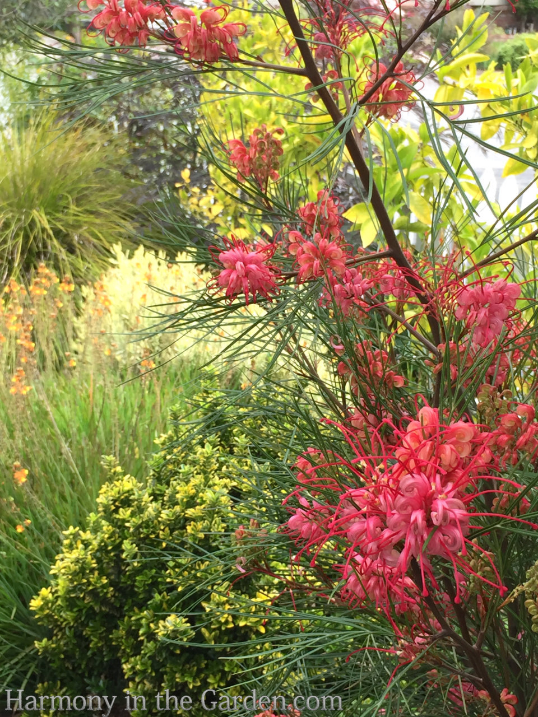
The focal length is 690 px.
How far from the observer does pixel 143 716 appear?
46.3 inches

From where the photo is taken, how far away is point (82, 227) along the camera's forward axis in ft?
12.5

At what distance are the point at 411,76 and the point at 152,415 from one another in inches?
55.8

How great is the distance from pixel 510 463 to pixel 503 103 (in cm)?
109

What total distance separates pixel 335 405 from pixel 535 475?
0.70ft

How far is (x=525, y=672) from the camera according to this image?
51 centimetres

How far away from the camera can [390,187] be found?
4.21 feet

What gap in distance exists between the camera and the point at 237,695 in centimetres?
117

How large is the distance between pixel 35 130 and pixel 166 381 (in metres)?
2.99

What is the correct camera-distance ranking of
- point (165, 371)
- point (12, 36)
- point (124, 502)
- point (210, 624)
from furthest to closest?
point (12, 36) → point (165, 371) → point (124, 502) → point (210, 624)

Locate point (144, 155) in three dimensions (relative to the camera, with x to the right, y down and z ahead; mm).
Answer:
(-793, -1292, 4414)

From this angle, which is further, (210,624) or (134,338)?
(134,338)

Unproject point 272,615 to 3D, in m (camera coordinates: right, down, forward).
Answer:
(0.00, 0.19, 0.50)

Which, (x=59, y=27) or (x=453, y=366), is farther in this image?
(x=59, y=27)

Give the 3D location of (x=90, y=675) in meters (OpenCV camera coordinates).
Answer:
(-0.35, 0.62, 1.35)

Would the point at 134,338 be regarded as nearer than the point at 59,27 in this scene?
Yes

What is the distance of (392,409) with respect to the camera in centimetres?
54

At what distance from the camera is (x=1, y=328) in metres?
2.29

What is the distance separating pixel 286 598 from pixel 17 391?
116 centimetres

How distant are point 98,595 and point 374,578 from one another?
3.22 feet

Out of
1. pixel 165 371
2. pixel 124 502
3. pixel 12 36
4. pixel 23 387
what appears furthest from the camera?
pixel 12 36

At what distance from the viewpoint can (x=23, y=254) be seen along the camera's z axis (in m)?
3.67

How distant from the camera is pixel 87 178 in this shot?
422 centimetres
